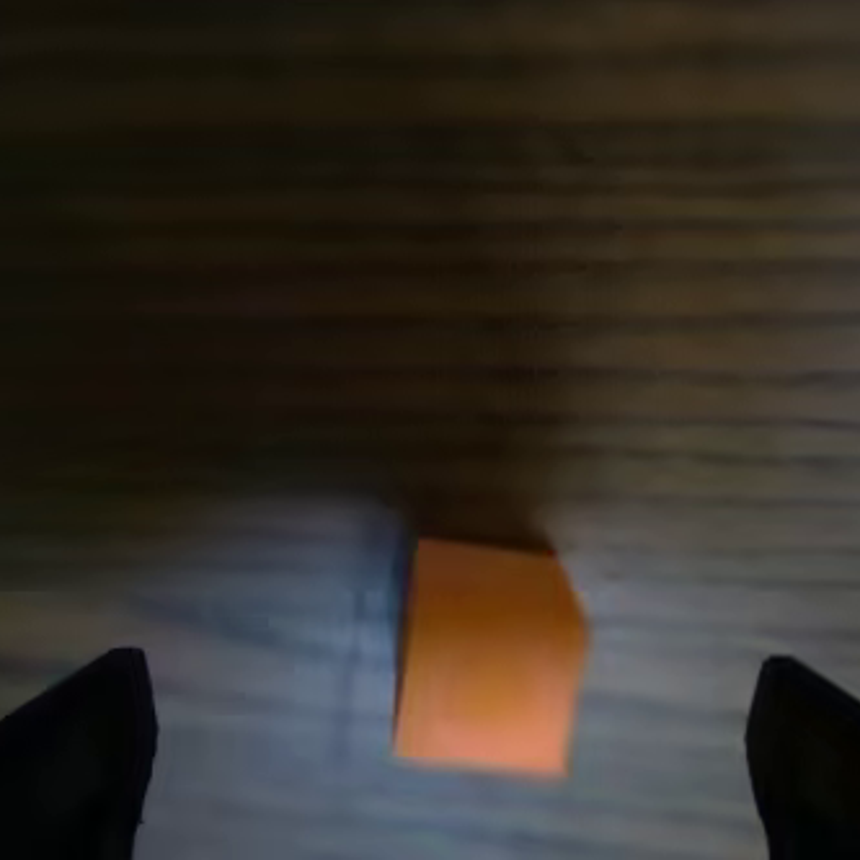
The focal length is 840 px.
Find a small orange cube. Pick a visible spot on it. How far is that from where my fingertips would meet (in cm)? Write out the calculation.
Where the fingertips would meet: pixel (443, 707), depth ≈ 9.6 cm
Small orange cube: pixel (491, 618), depth ≈ 12.5 cm
Forward = object depth - fingertip depth = 12.5 - 9.6 = 2.9 cm
Right of the fingertips ≈ 0.7 cm
Down from the fingertips ≈ -0.3 cm
Distance = √(forward² + right² + down²) = √(2.9² + 0.7² + (-0.3)²) = 3.0 cm
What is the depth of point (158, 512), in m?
0.144
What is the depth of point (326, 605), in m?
0.149
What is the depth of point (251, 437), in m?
0.142
